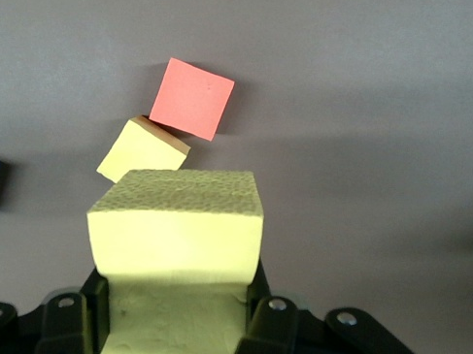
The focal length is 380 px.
Moving at the same steady speed straight from the camera, which could the gripper reach first, the yellow block seen at x=177, y=234 or the orange block seen at x=192, y=97?
the yellow block
Applying a synthetic depth-of-field filter focused right near the lens, which would lose more detail, the orange block seen at x=192, y=97 or the yellow block seen at x=177, y=234?
the orange block
